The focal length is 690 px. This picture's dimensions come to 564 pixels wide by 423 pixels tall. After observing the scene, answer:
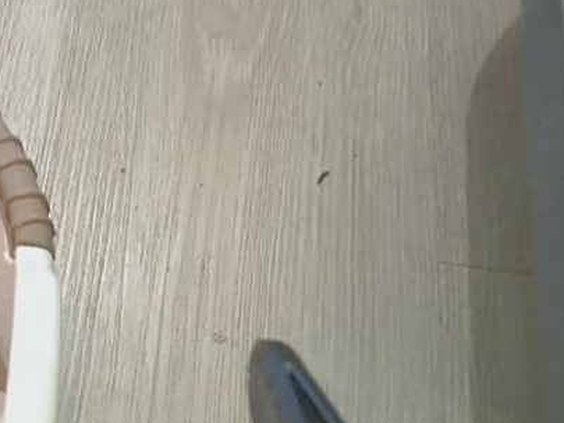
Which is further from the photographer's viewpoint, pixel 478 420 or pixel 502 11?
pixel 502 11

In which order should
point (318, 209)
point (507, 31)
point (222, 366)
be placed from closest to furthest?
point (222, 366), point (318, 209), point (507, 31)

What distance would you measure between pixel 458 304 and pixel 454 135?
0.286 ft

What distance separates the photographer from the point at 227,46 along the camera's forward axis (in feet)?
1.213

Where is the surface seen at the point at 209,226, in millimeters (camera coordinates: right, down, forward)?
(-34, 7, 323)

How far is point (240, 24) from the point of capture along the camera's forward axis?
1.239 ft

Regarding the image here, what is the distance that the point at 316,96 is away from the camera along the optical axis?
14.36 inches

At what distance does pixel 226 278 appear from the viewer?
0.313m

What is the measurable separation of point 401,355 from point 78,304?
0.142 m

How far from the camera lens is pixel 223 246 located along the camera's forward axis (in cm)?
32.0

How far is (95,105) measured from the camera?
341 mm

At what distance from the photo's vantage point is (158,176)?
13.00 inches

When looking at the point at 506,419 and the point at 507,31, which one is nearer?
the point at 506,419

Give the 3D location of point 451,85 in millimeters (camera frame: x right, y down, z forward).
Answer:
(81, -63, 378)

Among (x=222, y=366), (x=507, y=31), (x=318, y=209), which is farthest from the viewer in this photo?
(x=507, y=31)

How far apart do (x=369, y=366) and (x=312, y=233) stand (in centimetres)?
6.5

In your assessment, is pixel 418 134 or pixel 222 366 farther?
pixel 418 134

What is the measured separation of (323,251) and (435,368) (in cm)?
6.8

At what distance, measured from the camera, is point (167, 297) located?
0.999ft

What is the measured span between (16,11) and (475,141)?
0.246 m

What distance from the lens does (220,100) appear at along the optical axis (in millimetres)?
355

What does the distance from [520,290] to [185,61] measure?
191mm

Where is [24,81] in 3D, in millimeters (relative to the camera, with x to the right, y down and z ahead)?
(-132, -69, 339)
